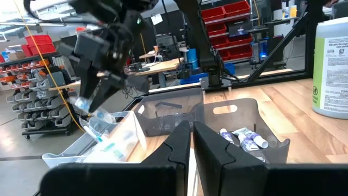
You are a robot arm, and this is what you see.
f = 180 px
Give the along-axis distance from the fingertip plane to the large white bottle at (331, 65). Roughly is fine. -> 28 centimeters forward.
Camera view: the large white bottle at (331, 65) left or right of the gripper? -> The answer is right.
